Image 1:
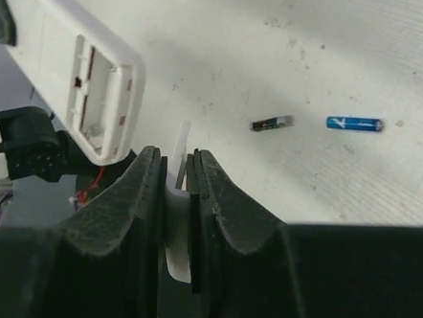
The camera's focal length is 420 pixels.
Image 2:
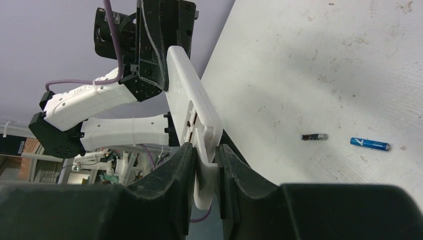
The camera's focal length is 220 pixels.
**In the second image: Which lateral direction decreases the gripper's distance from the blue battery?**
Right

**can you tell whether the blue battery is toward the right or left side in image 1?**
Right

